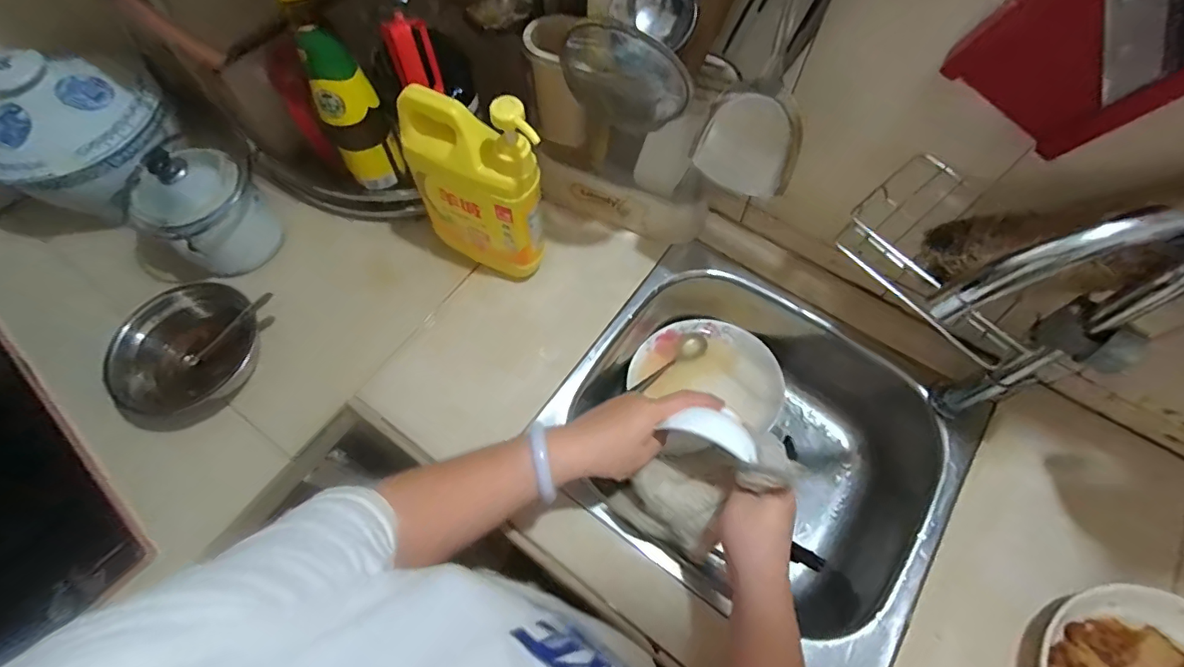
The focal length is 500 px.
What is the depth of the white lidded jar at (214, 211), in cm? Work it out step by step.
Edges: (136, 168), (277, 251)
Real size ≈ 20.2 cm
Size in pixels = √((277 - 136)² + (251 - 168)²) = 164 px
Distance = focal length · real size / size in pixels = 500 · 20.2 / 164 = 61.6 cm
